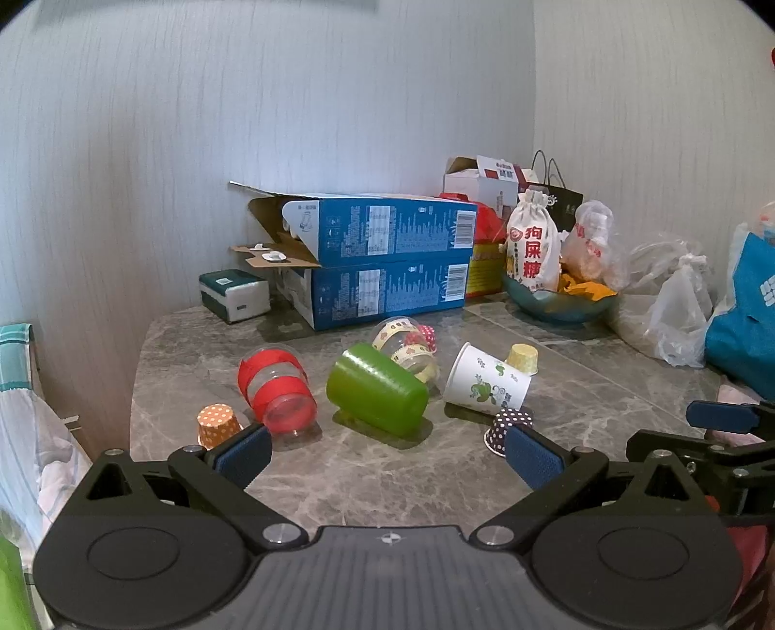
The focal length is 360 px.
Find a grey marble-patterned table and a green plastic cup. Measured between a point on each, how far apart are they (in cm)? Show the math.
Grey marble-patterned table: pixel (388, 465), depth ≈ 30.6 cm
Green plastic cup: pixel (377, 389), depth ≈ 32.4 cm
Difference across the image ≈ 6.7 cm
Depth difference = 32.4 − 30.6 = 1.8 cm
Distance = √(difference across the image² + depth difference²) = √(6.7² + 1.8²) = 6.9 cm
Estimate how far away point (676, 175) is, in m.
0.633
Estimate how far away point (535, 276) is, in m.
0.583
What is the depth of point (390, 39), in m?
0.624
